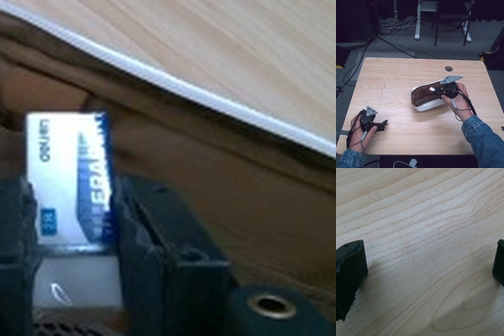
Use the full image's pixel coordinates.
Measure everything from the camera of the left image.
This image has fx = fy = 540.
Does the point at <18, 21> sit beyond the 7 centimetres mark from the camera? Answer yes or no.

yes

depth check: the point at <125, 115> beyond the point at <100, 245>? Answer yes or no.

yes

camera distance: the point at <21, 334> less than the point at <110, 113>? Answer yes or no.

yes

